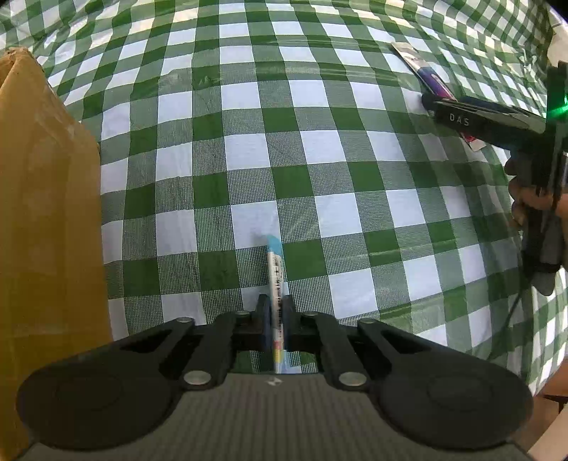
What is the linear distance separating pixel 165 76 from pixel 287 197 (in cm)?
17.1

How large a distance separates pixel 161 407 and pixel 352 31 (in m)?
0.367

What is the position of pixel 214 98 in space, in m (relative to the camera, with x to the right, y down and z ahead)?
(-0.053, -0.119, 0.200)

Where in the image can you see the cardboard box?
(42, 231)

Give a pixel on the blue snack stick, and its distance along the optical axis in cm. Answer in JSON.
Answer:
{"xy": [276, 279], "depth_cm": 15.1}

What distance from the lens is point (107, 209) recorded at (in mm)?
175

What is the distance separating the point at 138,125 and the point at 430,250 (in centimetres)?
26.5

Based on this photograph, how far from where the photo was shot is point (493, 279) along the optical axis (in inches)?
7.07

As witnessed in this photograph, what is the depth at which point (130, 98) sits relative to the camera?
0.648ft

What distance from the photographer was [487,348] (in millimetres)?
163

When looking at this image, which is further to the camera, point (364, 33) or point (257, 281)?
point (364, 33)

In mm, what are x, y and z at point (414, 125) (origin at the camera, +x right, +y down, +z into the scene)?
(133, -107, 212)

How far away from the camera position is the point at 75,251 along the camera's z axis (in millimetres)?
133

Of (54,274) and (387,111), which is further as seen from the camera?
(387,111)

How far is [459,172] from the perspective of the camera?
20.4 centimetres

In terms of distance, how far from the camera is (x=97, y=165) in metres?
0.178

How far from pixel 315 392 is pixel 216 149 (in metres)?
0.180

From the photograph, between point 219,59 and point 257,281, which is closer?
point 257,281

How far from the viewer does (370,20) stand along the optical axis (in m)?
0.250
